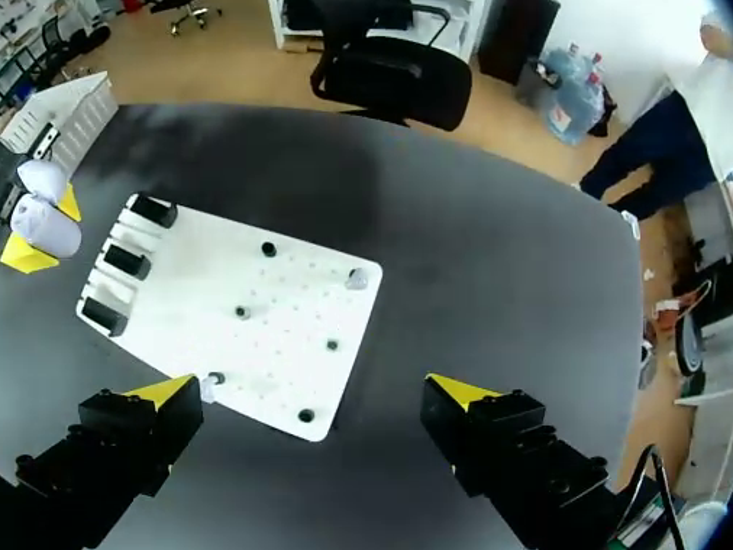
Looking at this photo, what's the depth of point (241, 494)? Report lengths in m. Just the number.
0.199
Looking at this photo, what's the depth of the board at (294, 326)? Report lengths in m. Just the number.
0.246
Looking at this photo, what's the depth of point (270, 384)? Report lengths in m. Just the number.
0.228
